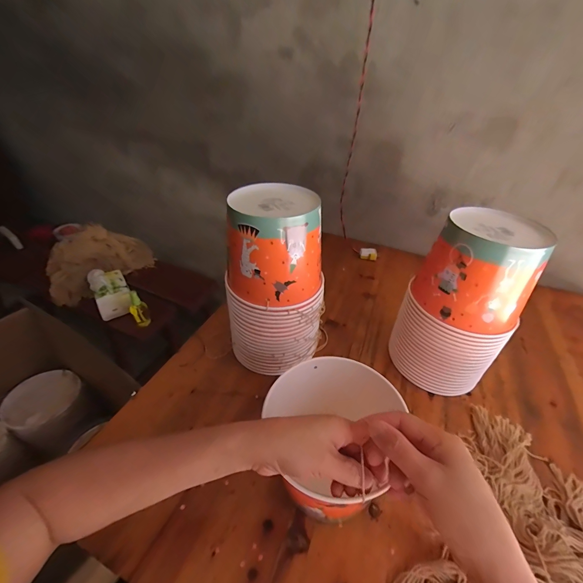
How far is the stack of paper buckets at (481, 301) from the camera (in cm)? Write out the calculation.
Endpoints: (505, 211), (423, 389)
True span ≈ 31.1 cm
Apparent span = √((505 − 423)² + (389 − 211)²) = 196 px
Focal length ≈ 290 px
Depth = focal length × true span / apparent span = 290 × 31.1 / 196 = 46.0 cm
